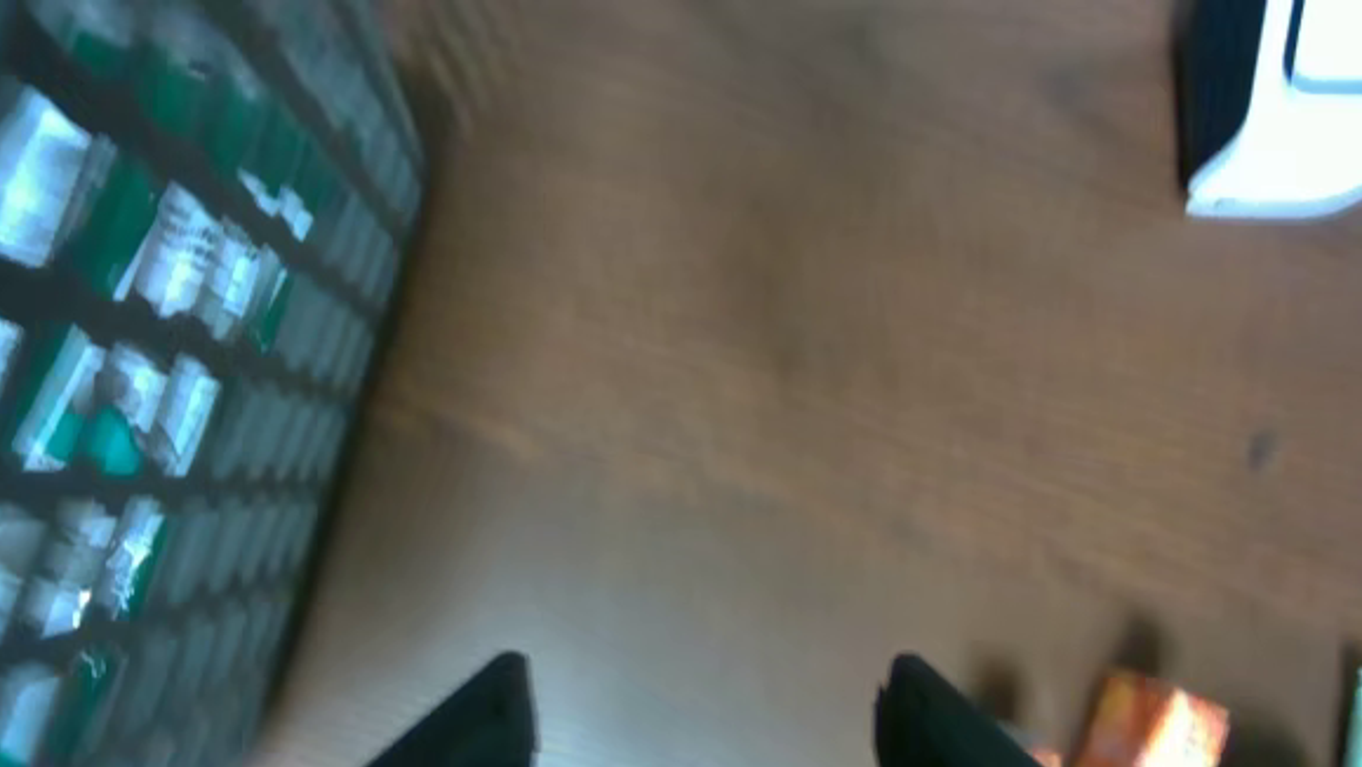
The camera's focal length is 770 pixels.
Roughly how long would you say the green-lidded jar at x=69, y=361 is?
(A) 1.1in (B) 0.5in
(A)

